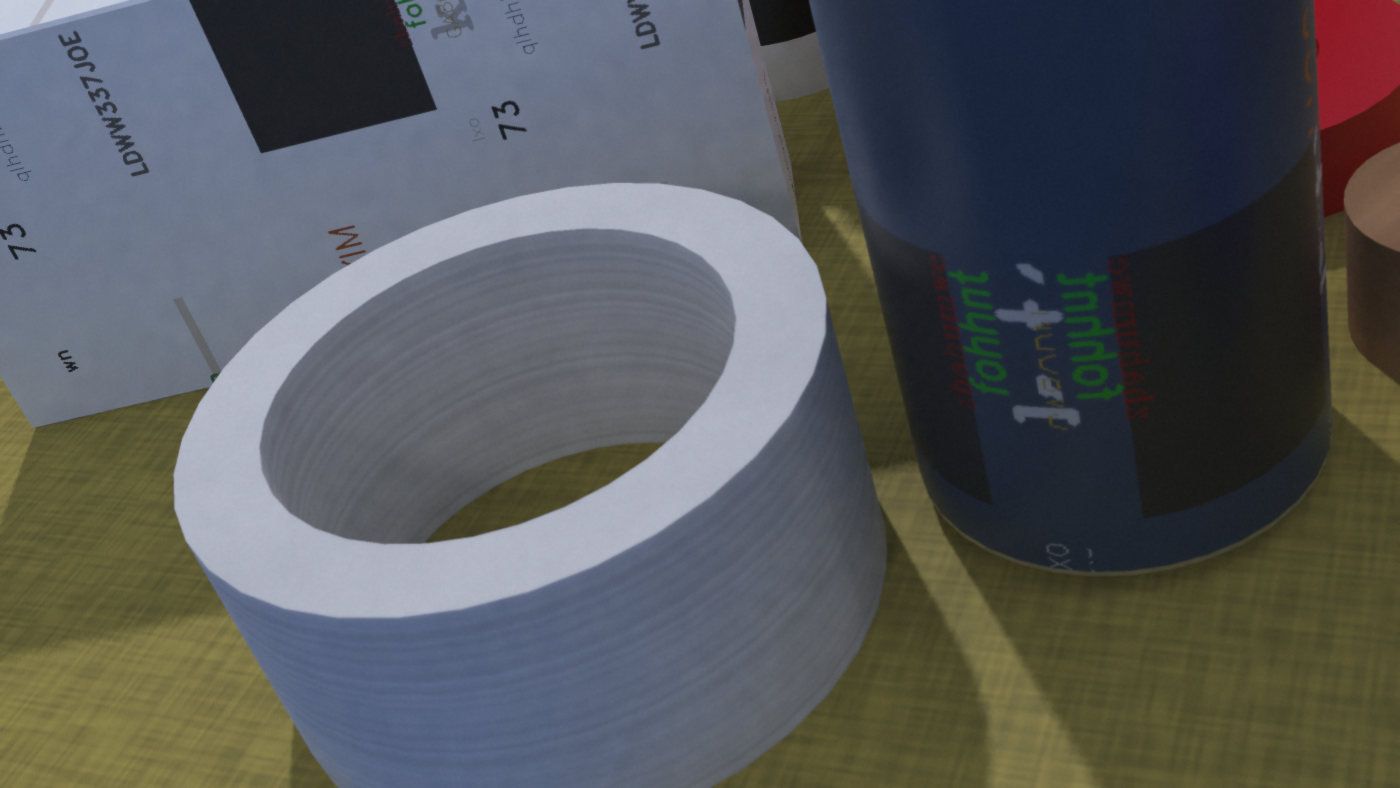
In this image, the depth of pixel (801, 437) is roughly 24.1 cm.
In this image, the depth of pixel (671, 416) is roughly 31.3 cm.
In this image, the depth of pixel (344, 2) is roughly 32.0 cm.
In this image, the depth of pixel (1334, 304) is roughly 30.1 cm.
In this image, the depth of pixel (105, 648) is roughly 31.3 cm.
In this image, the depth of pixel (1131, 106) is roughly 21.0 cm.
